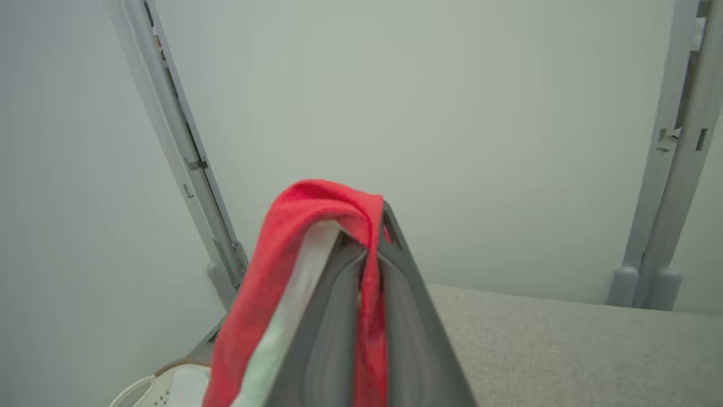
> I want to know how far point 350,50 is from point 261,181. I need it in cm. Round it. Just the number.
40
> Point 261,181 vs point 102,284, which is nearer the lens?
point 102,284
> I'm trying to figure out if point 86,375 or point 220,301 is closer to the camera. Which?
point 86,375
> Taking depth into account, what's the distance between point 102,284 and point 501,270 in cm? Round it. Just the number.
79
